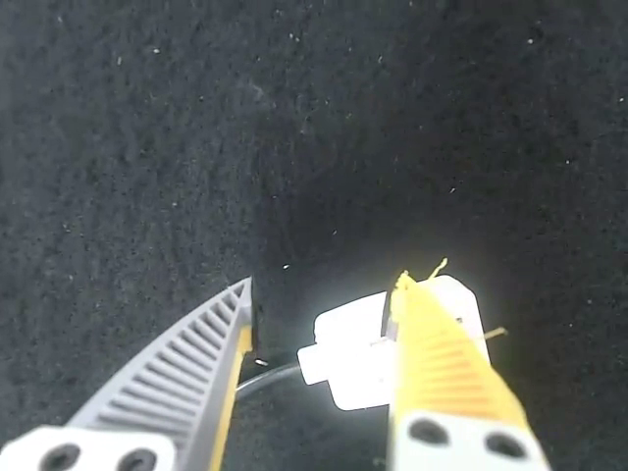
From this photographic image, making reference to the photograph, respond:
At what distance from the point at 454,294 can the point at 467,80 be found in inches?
2.76

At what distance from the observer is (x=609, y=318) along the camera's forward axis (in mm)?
163

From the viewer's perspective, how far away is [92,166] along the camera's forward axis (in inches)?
5.40

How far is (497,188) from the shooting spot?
0.153 m

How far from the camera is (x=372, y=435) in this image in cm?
15.9

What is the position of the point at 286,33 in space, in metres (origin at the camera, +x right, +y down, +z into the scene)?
(-0.005, -0.060, 0.139)

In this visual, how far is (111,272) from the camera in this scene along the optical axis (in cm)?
14.2

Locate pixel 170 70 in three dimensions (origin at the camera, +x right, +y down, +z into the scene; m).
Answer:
(-0.040, -0.048, 0.136)

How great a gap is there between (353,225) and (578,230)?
80 mm

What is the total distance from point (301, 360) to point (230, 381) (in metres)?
0.048

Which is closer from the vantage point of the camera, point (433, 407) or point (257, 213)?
point (433, 407)

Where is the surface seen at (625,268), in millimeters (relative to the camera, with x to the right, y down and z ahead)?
(117, 14, 161)

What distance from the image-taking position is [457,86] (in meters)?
0.147

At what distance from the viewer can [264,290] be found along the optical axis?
0.149 metres

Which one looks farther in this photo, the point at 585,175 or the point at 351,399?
the point at 585,175

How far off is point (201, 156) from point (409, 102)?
6.9 cm

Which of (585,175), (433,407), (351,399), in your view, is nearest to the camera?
(433,407)

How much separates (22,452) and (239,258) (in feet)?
0.281

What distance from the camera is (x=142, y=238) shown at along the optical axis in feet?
0.465

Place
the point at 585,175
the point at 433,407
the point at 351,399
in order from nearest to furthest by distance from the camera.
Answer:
the point at 433,407
the point at 351,399
the point at 585,175

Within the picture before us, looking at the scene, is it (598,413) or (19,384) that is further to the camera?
(598,413)

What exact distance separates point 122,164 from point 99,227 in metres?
0.021

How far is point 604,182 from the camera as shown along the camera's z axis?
0.513ft
